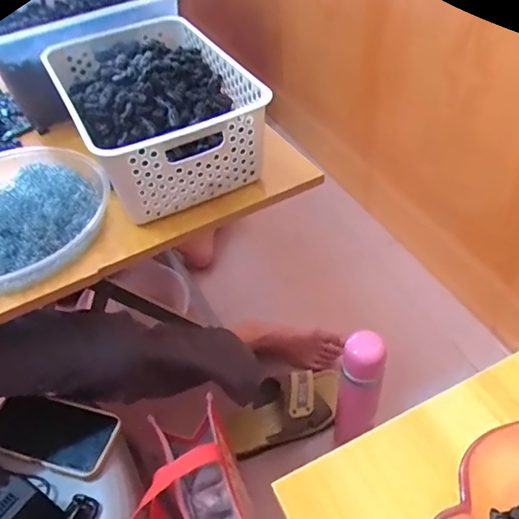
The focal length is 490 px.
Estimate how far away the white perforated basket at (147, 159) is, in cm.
63.1
